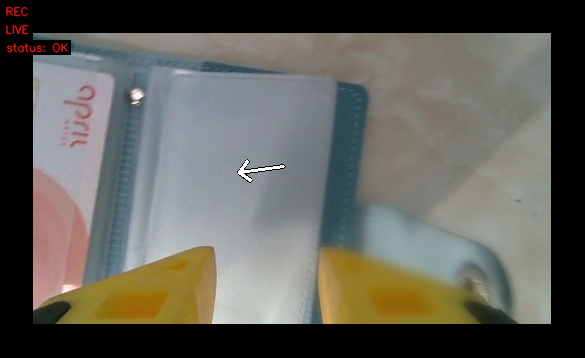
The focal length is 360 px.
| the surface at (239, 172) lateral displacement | left 10 mm |
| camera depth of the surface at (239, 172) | 120 mm |
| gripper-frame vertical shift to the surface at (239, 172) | up 7 mm |
